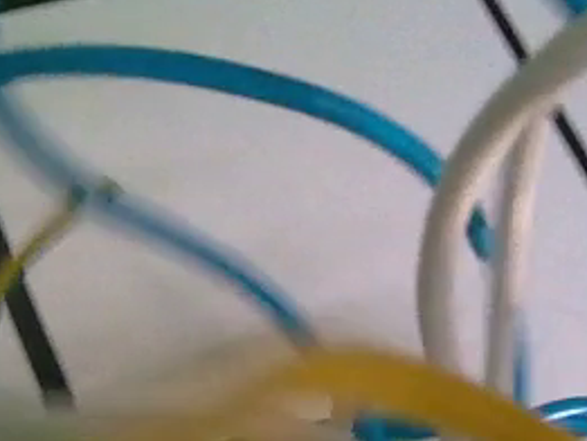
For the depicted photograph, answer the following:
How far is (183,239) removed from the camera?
4.98 inches

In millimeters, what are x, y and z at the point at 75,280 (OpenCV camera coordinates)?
(-30, 8, 118)

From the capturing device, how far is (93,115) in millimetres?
129

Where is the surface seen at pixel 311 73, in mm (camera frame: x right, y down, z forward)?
(3, -24, 147)

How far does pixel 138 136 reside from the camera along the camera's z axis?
0.130m

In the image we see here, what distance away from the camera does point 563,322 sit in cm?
14.6

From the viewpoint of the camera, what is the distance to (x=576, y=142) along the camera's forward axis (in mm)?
162

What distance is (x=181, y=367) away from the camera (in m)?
0.119

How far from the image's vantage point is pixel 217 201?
0.430ft

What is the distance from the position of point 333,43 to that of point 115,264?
55 mm

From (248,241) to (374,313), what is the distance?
22 mm

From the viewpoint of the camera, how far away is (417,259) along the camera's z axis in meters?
0.138

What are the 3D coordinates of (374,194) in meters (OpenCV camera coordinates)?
(0.012, -0.004, 0.142)

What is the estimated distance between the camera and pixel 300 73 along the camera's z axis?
146mm

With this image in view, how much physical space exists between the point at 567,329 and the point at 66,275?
79 mm
